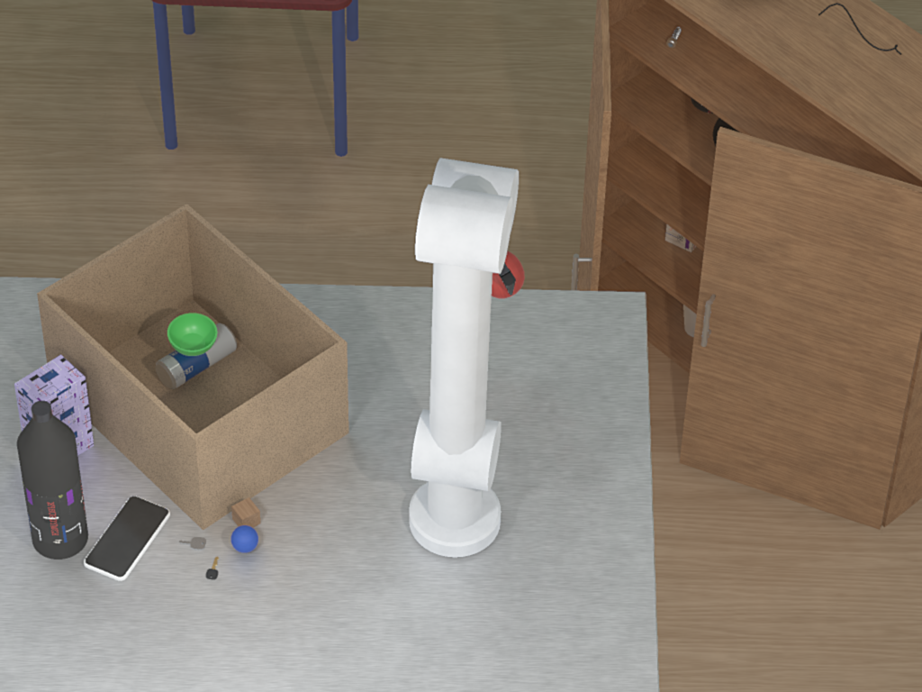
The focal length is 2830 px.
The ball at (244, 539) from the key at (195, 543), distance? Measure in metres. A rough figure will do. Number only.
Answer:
0.1
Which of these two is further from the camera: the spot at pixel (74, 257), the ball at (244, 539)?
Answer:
spot at pixel (74, 257)
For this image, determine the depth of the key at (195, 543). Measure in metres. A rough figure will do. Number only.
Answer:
4.4
